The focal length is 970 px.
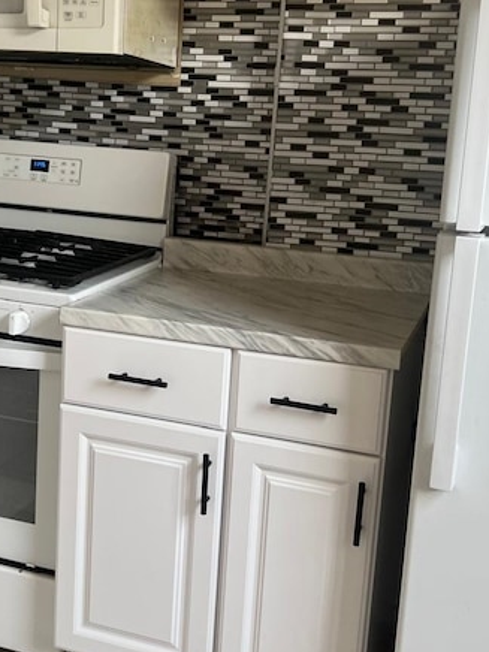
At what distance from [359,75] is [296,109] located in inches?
6.8

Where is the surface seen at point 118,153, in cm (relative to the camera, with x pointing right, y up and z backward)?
(-32, 44, -247)

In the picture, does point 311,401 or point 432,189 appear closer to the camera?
point 311,401

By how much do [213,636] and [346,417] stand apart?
554 mm

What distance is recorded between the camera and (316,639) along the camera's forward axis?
6.27 feet

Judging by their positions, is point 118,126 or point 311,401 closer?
point 311,401

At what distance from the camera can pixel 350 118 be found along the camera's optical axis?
92.5 inches

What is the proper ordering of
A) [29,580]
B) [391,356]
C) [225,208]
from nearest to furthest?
[391,356]
[29,580]
[225,208]

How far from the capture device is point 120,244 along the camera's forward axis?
8.03 feet

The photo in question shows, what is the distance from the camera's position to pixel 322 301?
217 centimetres

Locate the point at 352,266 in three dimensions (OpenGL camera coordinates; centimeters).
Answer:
(26, 14, -236)

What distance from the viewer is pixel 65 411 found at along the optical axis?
198 centimetres

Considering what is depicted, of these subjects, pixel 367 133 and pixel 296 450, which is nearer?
pixel 296 450

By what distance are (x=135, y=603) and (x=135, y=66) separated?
4.28ft

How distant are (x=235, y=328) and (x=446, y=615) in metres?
0.62

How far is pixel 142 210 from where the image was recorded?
2.45 metres

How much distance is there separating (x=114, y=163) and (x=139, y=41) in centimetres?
35

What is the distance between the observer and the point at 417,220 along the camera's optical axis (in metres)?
2.34

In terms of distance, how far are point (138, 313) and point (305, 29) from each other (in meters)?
0.88

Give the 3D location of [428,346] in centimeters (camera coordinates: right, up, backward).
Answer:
(30, -3, -161)

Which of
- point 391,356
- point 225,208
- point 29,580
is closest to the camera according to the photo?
point 391,356

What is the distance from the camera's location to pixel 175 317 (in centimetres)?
191

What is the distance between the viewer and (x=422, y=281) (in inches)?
91.1
